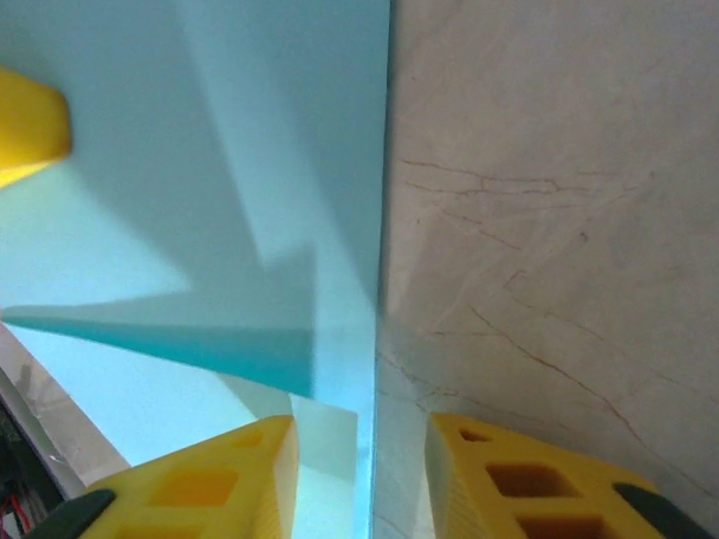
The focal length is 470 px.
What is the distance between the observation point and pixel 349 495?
0.383ft

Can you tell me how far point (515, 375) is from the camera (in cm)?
8.5

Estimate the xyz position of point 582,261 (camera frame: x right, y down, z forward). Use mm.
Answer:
(36, -1, 75)

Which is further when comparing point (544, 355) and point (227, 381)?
point (227, 381)

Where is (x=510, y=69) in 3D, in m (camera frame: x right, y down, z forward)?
(0.025, -0.033, 0.077)

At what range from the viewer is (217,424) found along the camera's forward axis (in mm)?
132

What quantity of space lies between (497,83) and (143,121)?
87mm

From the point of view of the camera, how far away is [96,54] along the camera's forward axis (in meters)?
0.12

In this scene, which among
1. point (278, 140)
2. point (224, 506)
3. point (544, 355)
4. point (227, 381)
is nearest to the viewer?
point (224, 506)

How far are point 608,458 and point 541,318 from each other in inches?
0.98

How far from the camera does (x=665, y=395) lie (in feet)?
0.23

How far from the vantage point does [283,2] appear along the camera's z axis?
0.10m

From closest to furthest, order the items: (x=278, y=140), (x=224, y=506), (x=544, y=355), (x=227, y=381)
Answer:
(x=224, y=506)
(x=544, y=355)
(x=278, y=140)
(x=227, y=381)

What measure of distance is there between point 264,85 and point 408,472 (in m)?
0.09

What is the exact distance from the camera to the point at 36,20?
0.396 feet

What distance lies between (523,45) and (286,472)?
0.08 metres

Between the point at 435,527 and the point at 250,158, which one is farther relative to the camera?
the point at 250,158

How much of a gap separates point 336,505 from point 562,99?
0.11 m

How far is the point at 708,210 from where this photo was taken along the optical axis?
0.208 ft

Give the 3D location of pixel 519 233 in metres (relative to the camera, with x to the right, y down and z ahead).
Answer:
(0.028, -0.006, 0.081)

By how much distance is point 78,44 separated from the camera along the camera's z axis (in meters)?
0.12

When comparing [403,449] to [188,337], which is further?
[188,337]

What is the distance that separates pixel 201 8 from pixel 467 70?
0.07m
